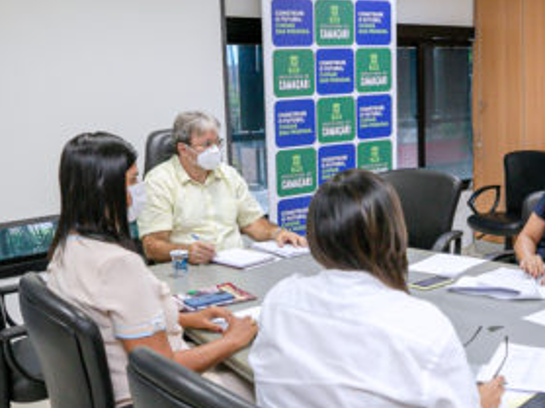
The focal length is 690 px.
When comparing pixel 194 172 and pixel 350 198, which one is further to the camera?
pixel 194 172

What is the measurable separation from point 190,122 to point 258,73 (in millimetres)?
1626

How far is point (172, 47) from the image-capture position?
160 inches

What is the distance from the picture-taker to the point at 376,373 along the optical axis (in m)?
1.23

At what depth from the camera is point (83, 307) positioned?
1.84 meters

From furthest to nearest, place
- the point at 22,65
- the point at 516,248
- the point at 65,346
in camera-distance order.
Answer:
the point at 22,65 > the point at 516,248 > the point at 65,346

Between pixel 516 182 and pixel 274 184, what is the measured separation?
1954mm

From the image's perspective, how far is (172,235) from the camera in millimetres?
3295

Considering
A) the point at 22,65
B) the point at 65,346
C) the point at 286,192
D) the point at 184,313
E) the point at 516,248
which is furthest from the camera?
the point at 286,192

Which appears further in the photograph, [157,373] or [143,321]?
[143,321]

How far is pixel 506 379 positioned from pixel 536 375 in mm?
76

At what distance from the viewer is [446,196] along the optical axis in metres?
3.62

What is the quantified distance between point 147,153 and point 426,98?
293cm

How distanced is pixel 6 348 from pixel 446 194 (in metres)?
2.26

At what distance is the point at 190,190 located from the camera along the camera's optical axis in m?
3.28

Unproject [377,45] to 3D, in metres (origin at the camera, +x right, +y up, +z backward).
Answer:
(0.78, 1.16, -4.94)

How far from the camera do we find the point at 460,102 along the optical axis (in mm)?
6083

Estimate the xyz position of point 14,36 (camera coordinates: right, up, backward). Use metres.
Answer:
(-1.32, 0.87, -3.52)

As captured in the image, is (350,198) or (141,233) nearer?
(350,198)

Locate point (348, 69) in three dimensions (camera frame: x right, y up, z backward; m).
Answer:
(0.55, 0.96, -4.79)

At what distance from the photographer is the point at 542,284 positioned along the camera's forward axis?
2.44 metres

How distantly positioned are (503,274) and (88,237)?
1545 millimetres

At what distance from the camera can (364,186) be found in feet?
4.56
